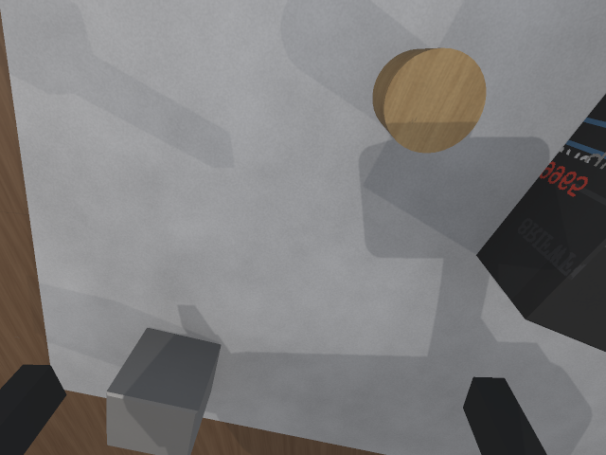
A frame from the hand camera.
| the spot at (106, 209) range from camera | 13 cm. |
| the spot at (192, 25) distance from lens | 10 cm. |
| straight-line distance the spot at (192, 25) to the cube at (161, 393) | 14 cm. |
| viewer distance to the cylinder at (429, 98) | 9 cm. |
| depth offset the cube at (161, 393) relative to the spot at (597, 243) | 5 cm. |
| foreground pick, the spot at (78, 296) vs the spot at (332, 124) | The spot at (332, 124). |
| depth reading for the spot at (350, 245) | 14 cm. |
